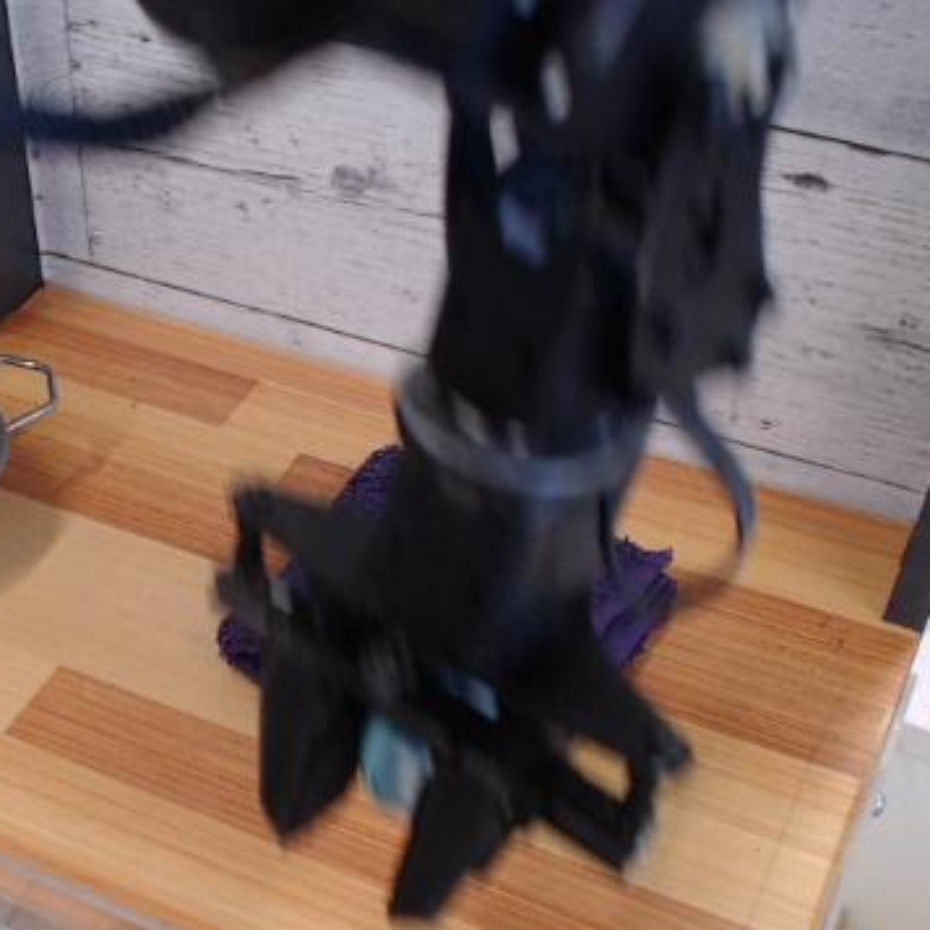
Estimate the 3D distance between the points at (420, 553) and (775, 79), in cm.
9.8
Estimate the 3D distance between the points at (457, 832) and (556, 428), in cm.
8.4
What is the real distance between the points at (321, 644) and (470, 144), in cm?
10.0
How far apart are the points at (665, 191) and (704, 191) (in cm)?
0.8
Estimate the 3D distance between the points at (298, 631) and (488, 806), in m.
0.050
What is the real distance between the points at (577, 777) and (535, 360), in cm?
8.5
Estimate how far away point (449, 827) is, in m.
0.300
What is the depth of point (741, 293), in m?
0.252
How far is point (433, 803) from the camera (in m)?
0.300
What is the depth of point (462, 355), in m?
0.260
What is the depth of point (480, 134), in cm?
25.2
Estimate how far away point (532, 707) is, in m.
0.282
